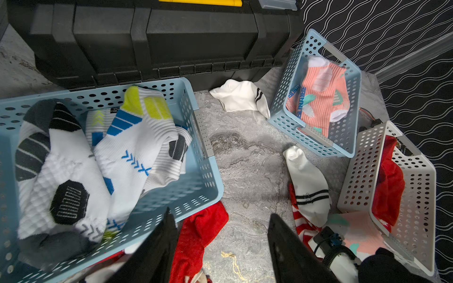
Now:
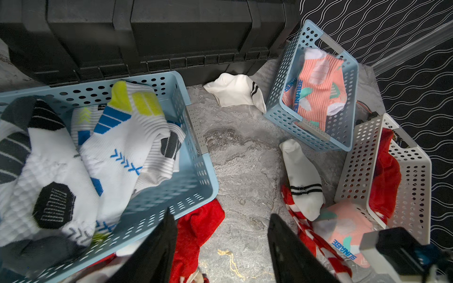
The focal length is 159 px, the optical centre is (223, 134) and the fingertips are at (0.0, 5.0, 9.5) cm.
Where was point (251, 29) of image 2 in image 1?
[257, 39]
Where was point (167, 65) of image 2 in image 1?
[177, 72]
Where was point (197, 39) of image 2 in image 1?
[205, 48]
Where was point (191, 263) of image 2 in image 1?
[196, 263]
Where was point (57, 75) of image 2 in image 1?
[76, 81]
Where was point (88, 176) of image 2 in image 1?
[101, 175]
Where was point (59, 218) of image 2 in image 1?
[73, 214]
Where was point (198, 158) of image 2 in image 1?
[204, 161]
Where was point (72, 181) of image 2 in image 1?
[86, 180]
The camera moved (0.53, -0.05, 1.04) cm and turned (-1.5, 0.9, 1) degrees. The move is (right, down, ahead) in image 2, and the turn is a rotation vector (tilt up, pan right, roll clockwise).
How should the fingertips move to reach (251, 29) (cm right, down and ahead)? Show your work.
Same point in image 1: (257, 39)
Lens distortion: small
With the camera's turn undone = (257, 39) rotated by (1.5, -0.9, -1) degrees = (253, 33)
Shift in y = 33 − 29 = 4 px, too small to triangulate
Estimated depth ≈ 24.5 cm
Right of the camera ≈ 4.4 cm
Down from the camera ≈ -15.2 cm
From the fingertips = (right, down, depth) − fingertips = (4.4, -15.2, 24.5) − (0.0, 5.0, 9.5) = (4.4, -20.2, 15.0) cm
Between the fingers? no
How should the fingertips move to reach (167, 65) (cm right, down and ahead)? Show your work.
Same point in image 1: (177, 72)
Lens distortion: small
With the camera's turn undone = (177, 72) rotated by (1.5, -0.9, -1) degrees = (173, 68)
Shift in x = 173 − 167 = 6 px, too small to triangulate
Estimated depth ≈ 24.4 cm
Right of the camera ≈ -8.5 cm
Down from the camera ≈ -9.9 cm
From the fingertips = (right, down, depth) − fingertips = (-8.5, -9.9, 24.4) − (0.0, 5.0, 9.5) = (-8.5, -14.9, 14.9) cm
Between the fingers? no
